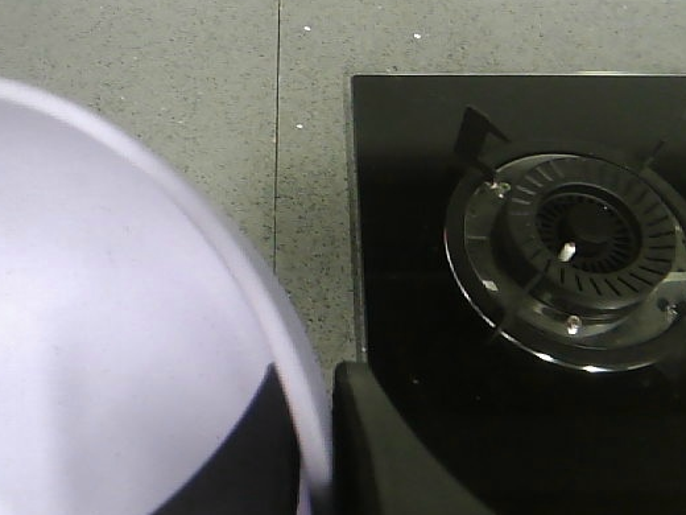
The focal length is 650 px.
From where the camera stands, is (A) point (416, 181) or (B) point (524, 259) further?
(A) point (416, 181)

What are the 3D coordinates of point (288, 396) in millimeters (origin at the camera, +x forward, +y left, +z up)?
(100, 8, -21)

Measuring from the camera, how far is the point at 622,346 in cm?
42.1

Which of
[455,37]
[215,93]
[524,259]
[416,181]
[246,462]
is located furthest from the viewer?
[455,37]

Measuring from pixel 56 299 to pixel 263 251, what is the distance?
11.55 inches

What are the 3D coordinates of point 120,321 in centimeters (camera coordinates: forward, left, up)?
(15.6, 5.4, -1.5)

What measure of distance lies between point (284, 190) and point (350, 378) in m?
0.38

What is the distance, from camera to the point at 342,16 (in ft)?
1.91

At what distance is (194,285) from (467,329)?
305 millimetres

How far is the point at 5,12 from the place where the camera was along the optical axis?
1.859ft

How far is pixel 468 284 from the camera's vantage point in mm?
438

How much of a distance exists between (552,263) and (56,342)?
13.02 inches

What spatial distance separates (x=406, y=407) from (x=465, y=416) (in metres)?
0.04

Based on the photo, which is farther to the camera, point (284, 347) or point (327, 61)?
point (327, 61)

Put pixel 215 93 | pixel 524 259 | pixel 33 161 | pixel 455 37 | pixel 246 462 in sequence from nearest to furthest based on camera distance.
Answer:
pixel 246 462 → pixel 33 161 → pixel 524 259 → pixel 215 93 → pixel 455 37

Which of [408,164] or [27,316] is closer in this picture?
[27,316]

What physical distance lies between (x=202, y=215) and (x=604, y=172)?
414 millimetres

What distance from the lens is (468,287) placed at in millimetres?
437

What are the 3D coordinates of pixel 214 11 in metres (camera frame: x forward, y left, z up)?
(0.579, 0.115, 0.221)

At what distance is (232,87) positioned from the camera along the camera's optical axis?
1.745 ft

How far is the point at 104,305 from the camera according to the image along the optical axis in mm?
157

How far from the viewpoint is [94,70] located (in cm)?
53.5

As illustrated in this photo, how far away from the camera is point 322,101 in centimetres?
52.9
